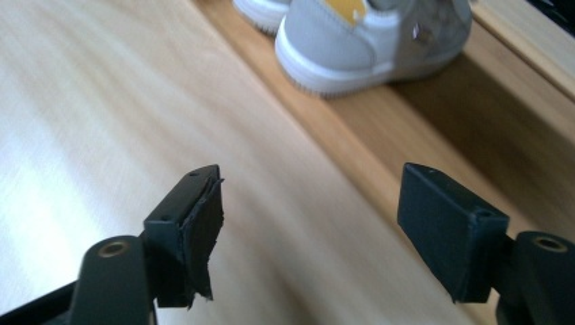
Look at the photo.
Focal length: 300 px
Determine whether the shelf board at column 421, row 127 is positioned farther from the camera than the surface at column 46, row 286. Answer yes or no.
Yes.
